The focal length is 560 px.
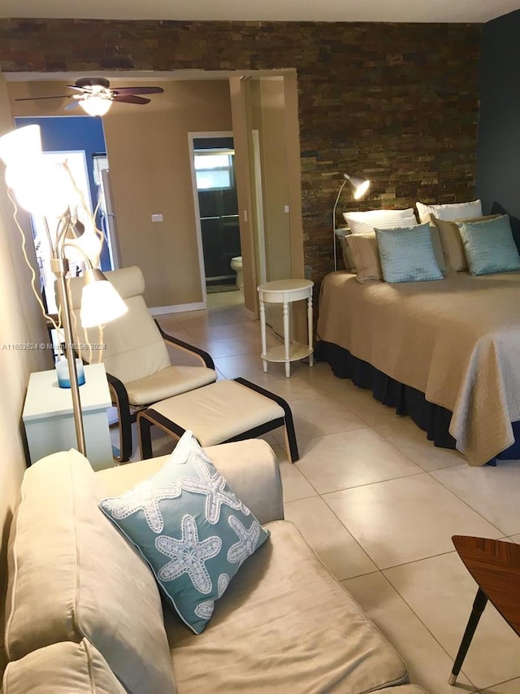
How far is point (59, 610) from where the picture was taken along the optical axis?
1.03 metres

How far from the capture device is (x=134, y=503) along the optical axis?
1449 millimetres

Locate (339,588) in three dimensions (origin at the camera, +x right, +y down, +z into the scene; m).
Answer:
(0.22, 0.67, 1.55)

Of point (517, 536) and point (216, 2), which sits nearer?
point (517, 536)

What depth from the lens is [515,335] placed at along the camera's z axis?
2799mm

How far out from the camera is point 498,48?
4.37m

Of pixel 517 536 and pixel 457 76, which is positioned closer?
pixel 517 536

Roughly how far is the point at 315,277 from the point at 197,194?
273 cm

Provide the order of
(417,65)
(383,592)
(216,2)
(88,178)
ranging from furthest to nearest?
(88,178) → (417,65) → (216,2) → (383,592)

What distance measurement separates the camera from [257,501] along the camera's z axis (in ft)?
5.99

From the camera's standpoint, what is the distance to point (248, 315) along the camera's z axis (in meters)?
6.35

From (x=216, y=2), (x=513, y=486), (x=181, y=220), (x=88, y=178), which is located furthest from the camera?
(x=88, y=178)

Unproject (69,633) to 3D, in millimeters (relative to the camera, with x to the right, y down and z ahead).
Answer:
(-342, 513, 1009)

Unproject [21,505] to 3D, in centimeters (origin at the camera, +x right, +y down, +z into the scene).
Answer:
(-59, 39, 139)

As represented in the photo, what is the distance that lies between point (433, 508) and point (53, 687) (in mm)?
2064

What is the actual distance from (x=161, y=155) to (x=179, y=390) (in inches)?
155

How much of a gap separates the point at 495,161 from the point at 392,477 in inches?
119

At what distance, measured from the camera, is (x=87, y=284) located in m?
1.91

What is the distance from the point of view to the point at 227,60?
3.96 m

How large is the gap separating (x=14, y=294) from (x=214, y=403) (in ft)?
3.64

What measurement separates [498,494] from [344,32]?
3410 millimetres

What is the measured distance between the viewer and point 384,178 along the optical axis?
457 cm

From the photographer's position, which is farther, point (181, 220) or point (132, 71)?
point (181, 220)
